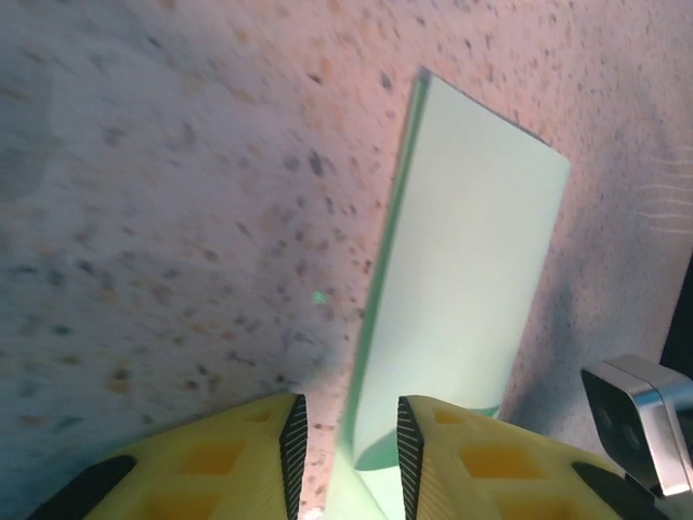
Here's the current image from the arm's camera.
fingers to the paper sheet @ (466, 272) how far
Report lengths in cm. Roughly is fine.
6 cm
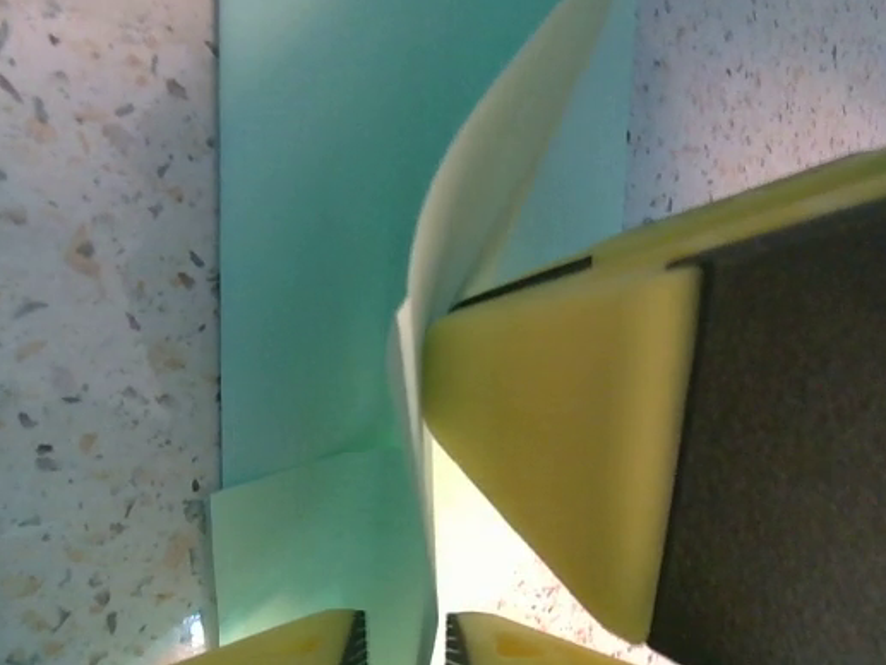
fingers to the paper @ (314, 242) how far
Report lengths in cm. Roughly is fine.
6 cm
